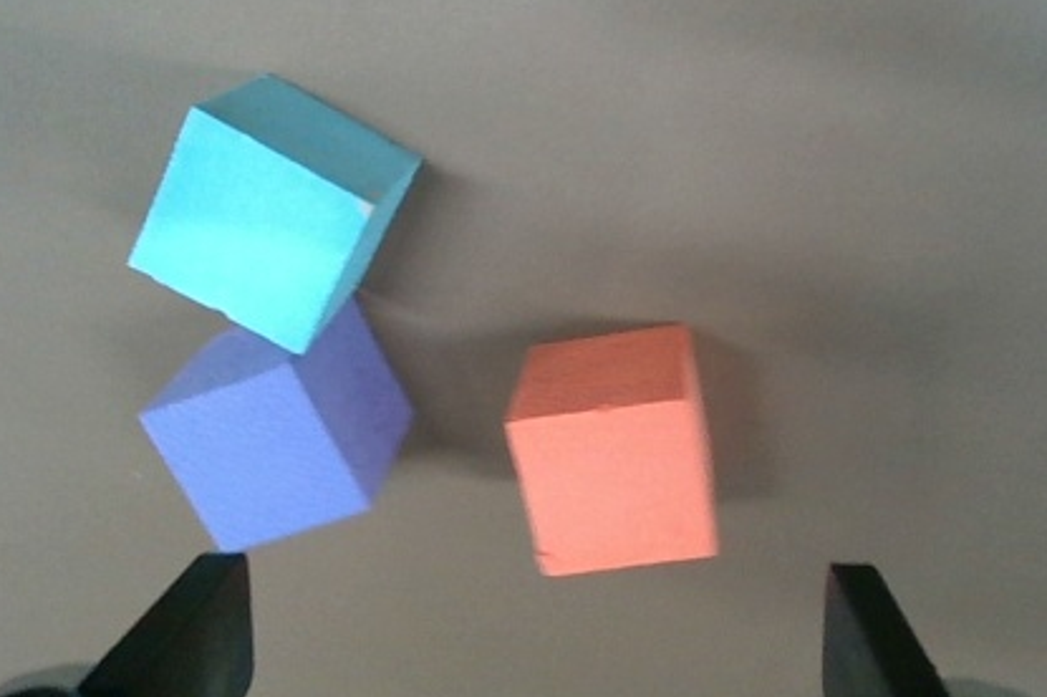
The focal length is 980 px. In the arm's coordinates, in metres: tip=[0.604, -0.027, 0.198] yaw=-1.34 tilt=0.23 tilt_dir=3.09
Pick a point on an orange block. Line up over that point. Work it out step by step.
Orange block: pixel (606, 415)
Where the gripper would land: (607, 245)
Offset right in the image: about 0.003 m
Offset up in the image: about -0.040 m
Image right, in the arm's axes = (cos(yaw), sin(yaw)) = (cos(-1.34), sin(-1.34)) = (0.229, -0.973)
Image up, in the arm's axes = (-sin(yaw), cos(yaw)) = (0.973, 0.229)
Move = offset right * image right + offset up * image up = 0.003 * (0.229, -0.973) + (-0.040) * (0.973, 0.229) = (-0.038, -0.012) m
Target = tip + move = (0.604, -0.027) + (-0.038, -0.012) = (0.566, -0.039) m
Distance to move = sqrt((-0.038)^2 + (-0.012)^2) = 0.040 m
Lined up before moving (within 0.02 m)? 0.040 >= 0.02, so no
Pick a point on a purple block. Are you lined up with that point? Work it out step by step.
Purple block: pixel (281, 440)
Where the gripper would land: (607, 245)
Offset right in the image: about -0.105 m
Offset up in the image: about -0.049 m
Image right, in the arm's axes = (cos(yaw), sin(yaw)) = (cos(-1.34), sin(-1.34)) = (0.229, -0.973)
Image up, in the arm's axes = (-sin(yaw), cos(yaw)) = (0.973, 0.229)
Move = offset right * image right + offset up * image up = -0.105 * (0.229, -0.973) + (-0.049) * (0.973, 0.229) = (-0.072, 0.091) m
Target = tip + move = (0.604, -0.027) + (-0.072, 0.091) = (0.532, 0.064) m
Distance to move = sqrt((-0.072)^2 + 0.091^2) = 0.116 m
Lined up (within 0.02 m)? 0.116 >= 0.02, so no
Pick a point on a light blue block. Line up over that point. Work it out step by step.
Light blue block: pixel (281, 193)
Where the gripper would land: (607, 245)
Offset right in the image: about -0.094 m
Offset up in the image: about 0.036 m
Image right, in the arm's axes = (cos(yaw), sin(yaw)) = (cos(-1.34), sin(-1.34)) = (0.229, -0.973)
Image up, in the arm's axes = (-sin(yaw), cos(yaw)) = (0.973, 0.229)
Move = offset right * image right + offset up * image up = -0.094 * (0.229, -0.973) + 0.036 * (0.973, 0.229) = (0.014, 0.100) m
Target = tip + move = (0.604, -0.027) + (0.014, 0.100) = (0.618, 0.073) m
Distance to move = sqrt(0.014^2 + 0.100^2) = 0.101 m
Lined up before moving (within 0.02 m)? 0.101 >= 0.02, so no
